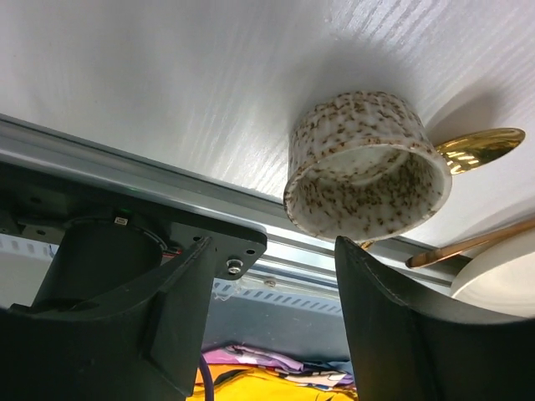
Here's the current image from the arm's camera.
end effector lateral offset to the speckled cream-and-brown cup: Right by 0.053 m.
end effector lateral offset to the spoon at <466, 152>: Right by 0.094 m.
gripper approach distance the speckled cream-and-brown cup: 0.046 m.
